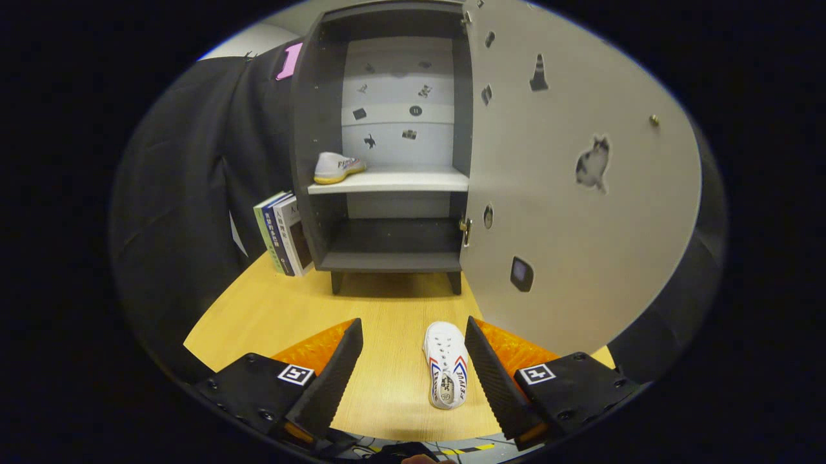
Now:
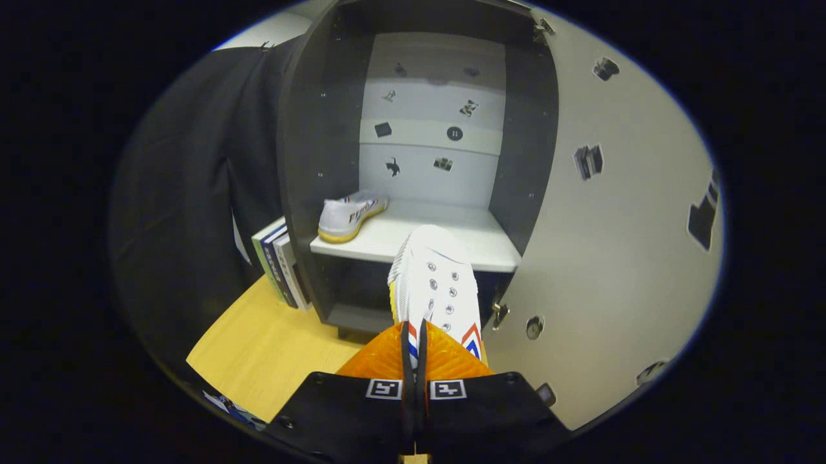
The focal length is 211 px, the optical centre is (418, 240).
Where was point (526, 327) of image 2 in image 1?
[483, 219]
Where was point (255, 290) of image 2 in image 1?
[254, 267]
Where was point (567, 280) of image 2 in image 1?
[499, 168]
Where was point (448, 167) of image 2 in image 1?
[413, 137]
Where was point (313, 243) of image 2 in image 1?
[311, 187]
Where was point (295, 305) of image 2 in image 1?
[292, 272]
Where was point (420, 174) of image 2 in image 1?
[391, 144]
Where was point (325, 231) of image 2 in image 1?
[320, 176]
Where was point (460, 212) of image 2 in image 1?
[427, 168]
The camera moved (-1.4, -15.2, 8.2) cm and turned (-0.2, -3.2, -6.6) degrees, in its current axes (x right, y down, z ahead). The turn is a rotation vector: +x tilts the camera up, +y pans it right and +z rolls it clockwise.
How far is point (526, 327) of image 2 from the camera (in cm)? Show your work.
Match in image 1: (483, 219)
Lens distortion: too large to triangulate
Estimated depth ≈ 23.4 cm
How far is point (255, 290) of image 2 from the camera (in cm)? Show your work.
Match in image 1: (254, 267)
Lens distortion: too large to triangulate
Estimated depth ≈ 54.6 cm
